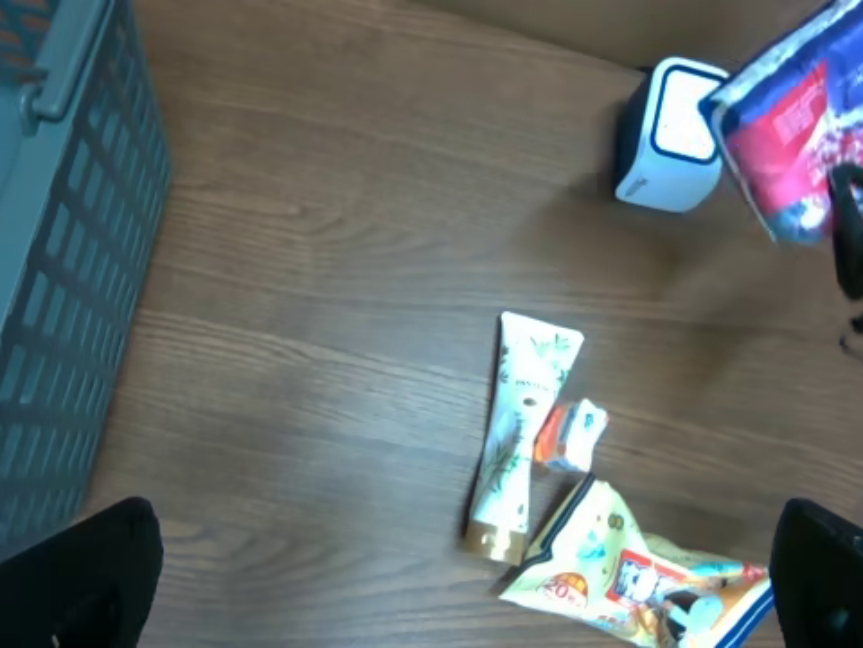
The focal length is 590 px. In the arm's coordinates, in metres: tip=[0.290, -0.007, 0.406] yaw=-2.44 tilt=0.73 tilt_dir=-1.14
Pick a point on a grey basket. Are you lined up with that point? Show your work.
Grey basket: at (4, 269)
Where the gripper would land if it went straight down: (337, 478)
Gap right in the image ≈ -0.149 m
Gap up in the image ≈ 0.087 m
Image right, in the arm's axes = (cos(yaw), sin(yaw)) = (cos(-2.44), sin(-2.44)) = (-0.764, -0.645)
Image up, in the arm's axes = (-sin(yaw), cos(yaw)) = (0.645, -0.764)
Move = gap right * image right + gap up * image up = -0.149 * (-0.764, -0.645) + 0.087 * (0.645, -0.764) = (0.170, 0.030) m
Target = tip + move = (0.290, -0.007) + (0.170, 0.030) = (0.460, 0.023) m
Length of the move = sqrt(0.170^2 + 0.030^2) = 0.173 m
Lined up (within 0.02 m)? 0.173 >= 0.02, so no
